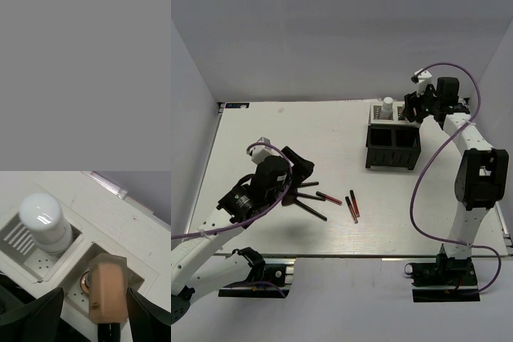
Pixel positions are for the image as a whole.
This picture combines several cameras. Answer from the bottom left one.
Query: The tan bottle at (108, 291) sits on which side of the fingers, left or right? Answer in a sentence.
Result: To line up with the tan bottle at (108, 291), the gripper must shift right.
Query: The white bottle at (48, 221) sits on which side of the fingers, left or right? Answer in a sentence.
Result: To line up with the white bottle at (48, 221), the gripper must shift left.
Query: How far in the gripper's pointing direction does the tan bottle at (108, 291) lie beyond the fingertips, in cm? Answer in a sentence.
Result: Looking down the gripper's axis, the fingertips are behind the tan bottle at (108, 291) by 0.5 cm.
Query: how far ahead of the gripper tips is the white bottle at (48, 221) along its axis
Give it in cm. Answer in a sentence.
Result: The fingertips would come level with the white bottle at (48, 221) after a forward move of 3.7 cm.
